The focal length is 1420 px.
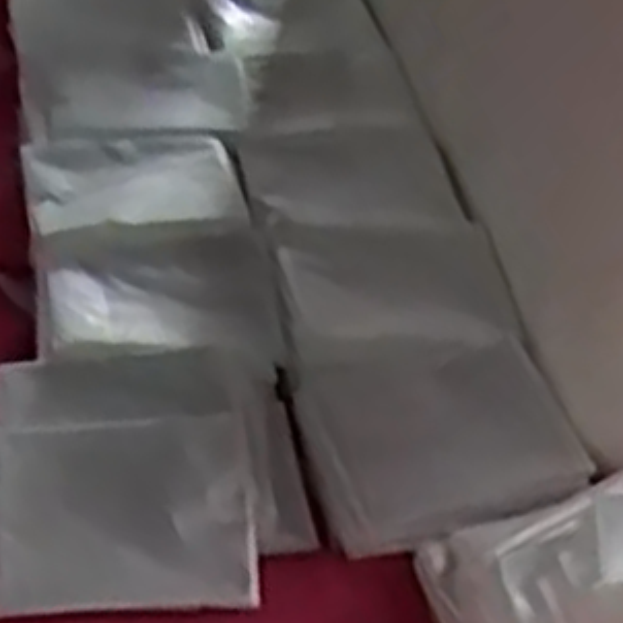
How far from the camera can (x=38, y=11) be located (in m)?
0.653

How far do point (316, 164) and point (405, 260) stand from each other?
76mm

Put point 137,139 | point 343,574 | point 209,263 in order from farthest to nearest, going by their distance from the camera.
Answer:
point 137,139, point 209,263, point 343,574

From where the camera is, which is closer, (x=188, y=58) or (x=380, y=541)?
(x=380, y=541)

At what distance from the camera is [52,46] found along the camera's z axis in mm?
628

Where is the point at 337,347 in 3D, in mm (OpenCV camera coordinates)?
(9, 13, 516)

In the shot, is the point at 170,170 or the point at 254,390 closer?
the point at 254,390

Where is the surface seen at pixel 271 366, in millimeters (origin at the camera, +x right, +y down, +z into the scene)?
(-15, 20, 517)

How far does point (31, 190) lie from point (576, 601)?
0.881ft

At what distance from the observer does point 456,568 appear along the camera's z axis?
1.489 feet

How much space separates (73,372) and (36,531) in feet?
0.218

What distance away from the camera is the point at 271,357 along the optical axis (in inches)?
20.40

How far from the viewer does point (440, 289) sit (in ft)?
1.765

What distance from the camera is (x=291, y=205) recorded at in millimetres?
577

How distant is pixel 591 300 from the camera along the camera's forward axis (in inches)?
18.85

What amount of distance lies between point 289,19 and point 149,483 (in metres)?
0.295

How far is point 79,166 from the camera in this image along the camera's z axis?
1.891 ft

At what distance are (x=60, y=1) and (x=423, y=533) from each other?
0.325 m

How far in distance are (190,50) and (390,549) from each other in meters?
0.276

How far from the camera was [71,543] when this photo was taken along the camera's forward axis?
0.444 meters

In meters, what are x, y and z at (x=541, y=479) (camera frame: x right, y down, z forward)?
(0.076, 0.055, 0.475)

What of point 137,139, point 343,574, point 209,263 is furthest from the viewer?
point 137,139
